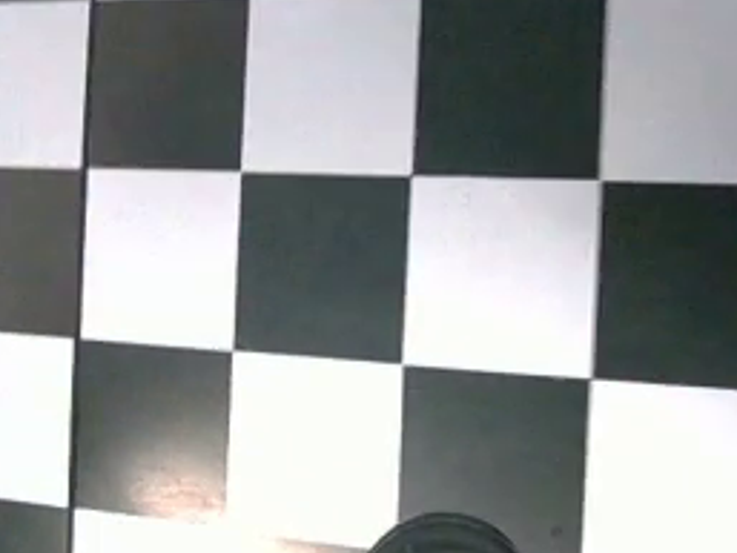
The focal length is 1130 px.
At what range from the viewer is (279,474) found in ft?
0.64

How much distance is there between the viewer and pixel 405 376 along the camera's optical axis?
188 millimetres

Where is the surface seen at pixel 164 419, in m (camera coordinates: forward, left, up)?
(0.204, 0.036, -0.026)

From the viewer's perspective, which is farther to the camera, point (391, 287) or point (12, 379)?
point (12, 379)

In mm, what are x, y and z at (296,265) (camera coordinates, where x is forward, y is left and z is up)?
(195, 12, 2)

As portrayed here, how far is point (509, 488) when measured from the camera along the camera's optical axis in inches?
7.17

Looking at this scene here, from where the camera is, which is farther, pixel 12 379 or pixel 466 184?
pixel 12 379

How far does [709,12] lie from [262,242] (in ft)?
0.27

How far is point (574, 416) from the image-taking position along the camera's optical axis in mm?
178

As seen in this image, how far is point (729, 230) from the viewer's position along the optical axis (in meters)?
0.17

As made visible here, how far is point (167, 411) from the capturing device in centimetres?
20.4

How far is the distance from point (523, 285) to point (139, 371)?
0.239 feet

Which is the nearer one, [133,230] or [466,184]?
[466,184]

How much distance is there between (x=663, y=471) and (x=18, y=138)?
0.13 meters

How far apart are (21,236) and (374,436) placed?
7.9cm

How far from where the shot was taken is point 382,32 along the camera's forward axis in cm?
18.9

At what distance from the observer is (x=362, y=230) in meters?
0.19

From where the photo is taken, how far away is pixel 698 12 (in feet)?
0.56

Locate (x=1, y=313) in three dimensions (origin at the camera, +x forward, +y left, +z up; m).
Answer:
(0.216, 0.070, -0.007)

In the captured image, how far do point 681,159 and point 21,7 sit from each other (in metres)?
0.13
